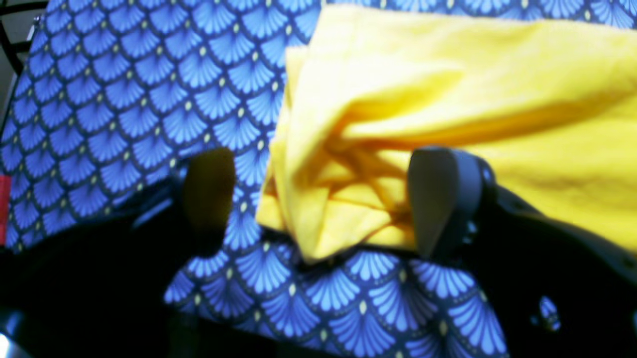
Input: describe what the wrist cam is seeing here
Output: A bright yellow piece of fabric lies partly folded and bunched up on a blue surface with a white scallop or fan pattern. Two dark, out-of-focus gripper fingers reach in from the bottom, one of them overlapping the fabric in view. A bit of something red shows at the left edge.
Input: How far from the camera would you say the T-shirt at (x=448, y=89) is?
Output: About 133 mm.
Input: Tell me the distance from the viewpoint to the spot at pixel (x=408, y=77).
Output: About 131 mm.
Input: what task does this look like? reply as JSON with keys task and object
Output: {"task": "handling or folding fabric", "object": "yellow cloth"}
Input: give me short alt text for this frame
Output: Dark gripper fingers near a rumpled yellow cloth on a blue scallop-patterned surface.
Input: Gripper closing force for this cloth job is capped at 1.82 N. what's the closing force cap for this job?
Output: The closing force is capped at 1.82 N.
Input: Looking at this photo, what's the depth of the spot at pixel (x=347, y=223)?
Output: About 139 mm.
